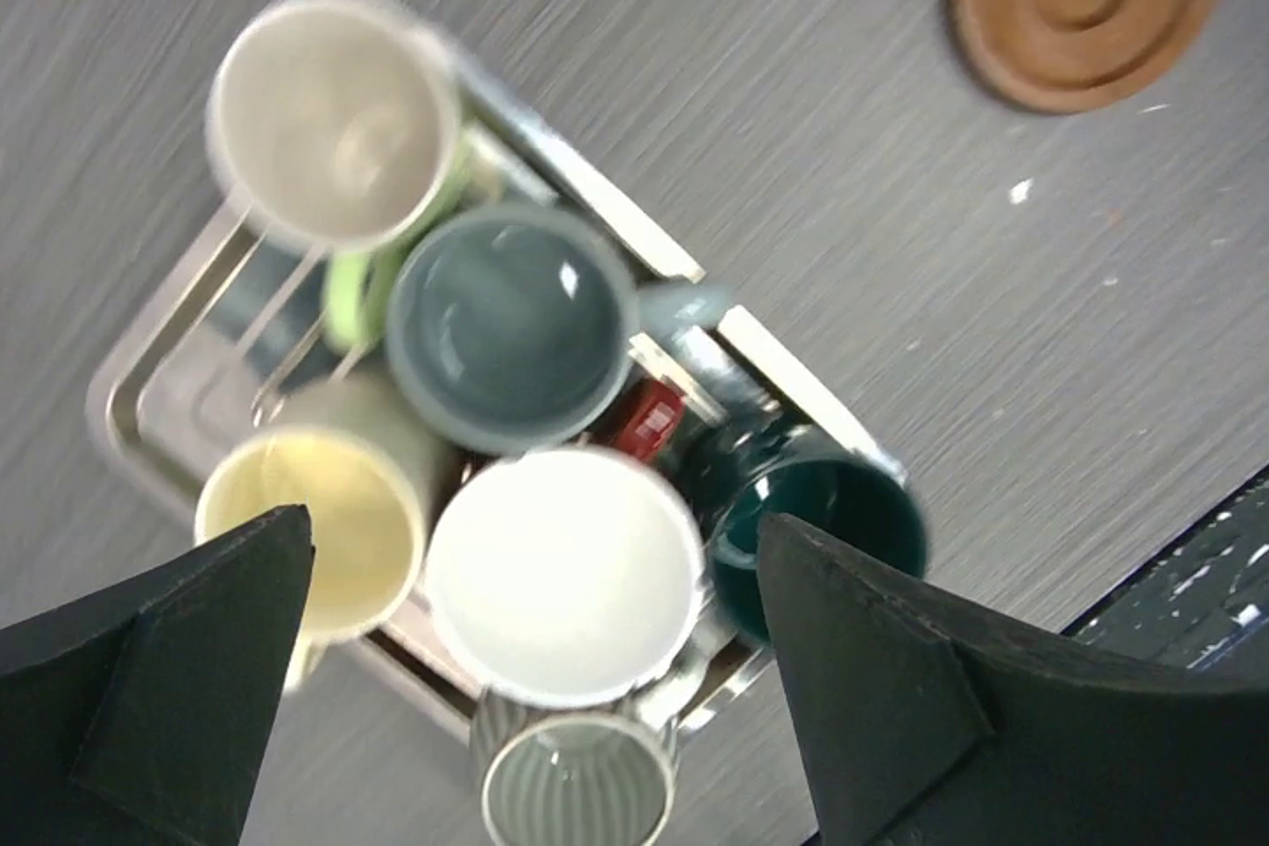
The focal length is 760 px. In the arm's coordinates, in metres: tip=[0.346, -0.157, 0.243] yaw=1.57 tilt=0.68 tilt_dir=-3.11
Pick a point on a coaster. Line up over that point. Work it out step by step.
Coaster: pixel (1065, 53)
Going straight down, the gripper lands at: (549, 401)
Error right in the image: about 0.222 m
Error up in the image: about 0.143 m
Image right, in the arm's axes = (cos(yaw), sin(yaw)) = (cos(1.57), sin(1.57)) = (0.001, 1.000)
Image up, in the arm's axes = (-sin(yaw), cos(yaw)) = (-1.000, 0.001)
Move = error right * image right + error up * image up = 0.222 * (0.001, 1.000) + 0.143 * (-1.000, 0.001) = (-0.143, 0.222) m
Target = tip + move = (0.346, -0.157) + (-0.143, 0.222) = (0.203, 0.065) m
Distance to move = sqrt((-0.143)^2 + 0.222^2) = 0.264 m
Lined up already (within 0.02 m)? 0.264 >= 0.02, so no
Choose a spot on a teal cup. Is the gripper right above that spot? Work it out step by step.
Teal cup: pixel (765, 467)
Going straight down, the gripper lands at: (549, 401)
Error right in the image: about 0.084 m
Error up in the image: about -0.025 m
Image right, in the arm's axes = (cos(yaw), sin(yaw)) = (cos(1.57), sin(1.57)) = (0.001, 1.000)
Image up, in the arm's axes = (-sin(yaw), cos(yaw)) = (-1.000, 0.001)
Move = error right * image right + error up * image up = 0.084 * (0.001, 1.000) + (-0.025) * (-1.000, 0.001) = (0.025, 0.084) m
Target = tip + move = (0.346, -0.157) + (0.025, 0.084) = (0.371, -0.073) m
Distance to move = sqrt(0.025^2 + 0.084^2) = 0.088 m
Lined up (within 0.02 m)? 0.088 >= 0.02, so no
